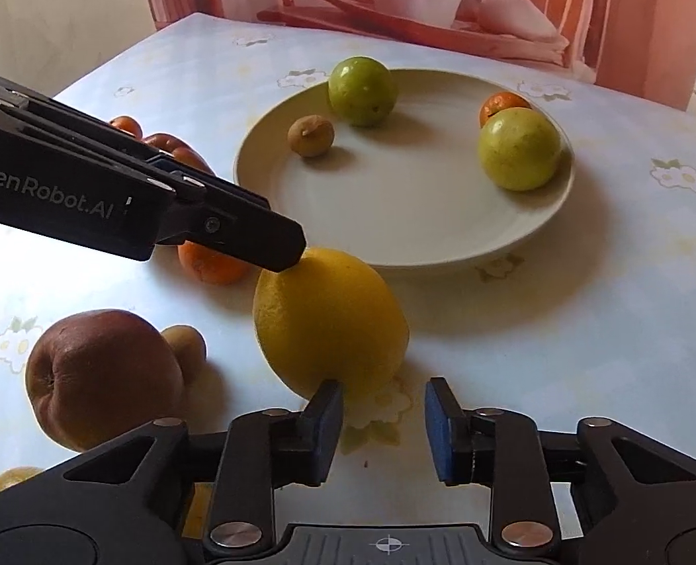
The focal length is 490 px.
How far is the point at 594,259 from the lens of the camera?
0.24 metres

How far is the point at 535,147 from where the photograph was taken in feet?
0.79

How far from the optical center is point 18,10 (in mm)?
752

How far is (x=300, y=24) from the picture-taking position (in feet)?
2.06

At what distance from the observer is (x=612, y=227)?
0.25 metres

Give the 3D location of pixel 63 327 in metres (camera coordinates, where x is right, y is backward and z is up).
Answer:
(-0.112, -0.171, -0.018)

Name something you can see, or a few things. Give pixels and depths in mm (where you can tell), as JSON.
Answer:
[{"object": "large yellow citrus", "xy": [333, 328], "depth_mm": 147}, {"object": "pale plate", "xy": [419, 222], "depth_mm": 262}, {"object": "small brown fruit", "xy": [310, 136], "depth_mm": 294}, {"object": "mandarin", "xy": [502, 106]}, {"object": "red apple", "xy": [102, 381], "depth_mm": 161}]

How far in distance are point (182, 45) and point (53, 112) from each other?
0.42 m

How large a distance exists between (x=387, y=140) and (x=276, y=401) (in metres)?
0.19

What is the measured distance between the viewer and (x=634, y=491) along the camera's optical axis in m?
0.06

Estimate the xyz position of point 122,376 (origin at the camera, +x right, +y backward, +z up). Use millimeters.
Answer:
(-83, -165, -34)

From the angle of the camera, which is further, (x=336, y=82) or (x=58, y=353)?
(x=336, y=82)

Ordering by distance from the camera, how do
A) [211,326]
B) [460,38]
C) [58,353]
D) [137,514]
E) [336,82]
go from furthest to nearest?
[460,38]
[336,82]
[211,326]
[58,353]
[137,514]

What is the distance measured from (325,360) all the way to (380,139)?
0.677 feet

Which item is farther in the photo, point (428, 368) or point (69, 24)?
point (69, 24)

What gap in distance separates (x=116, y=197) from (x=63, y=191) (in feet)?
0.04

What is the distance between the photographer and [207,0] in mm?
653

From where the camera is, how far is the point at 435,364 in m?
0.21
